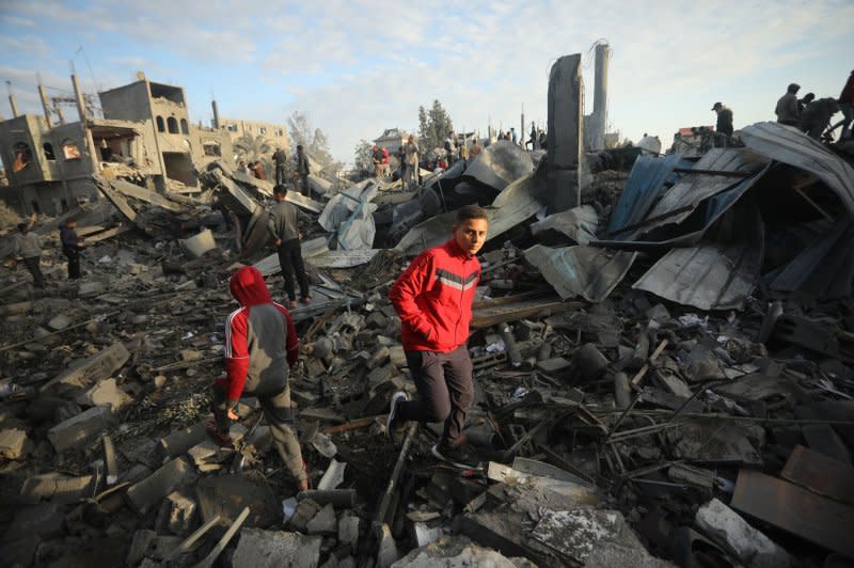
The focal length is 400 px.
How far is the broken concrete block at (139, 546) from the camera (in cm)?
265.2
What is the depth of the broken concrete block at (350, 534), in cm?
260.7
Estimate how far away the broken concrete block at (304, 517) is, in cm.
279.3
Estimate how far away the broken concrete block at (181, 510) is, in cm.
286.9
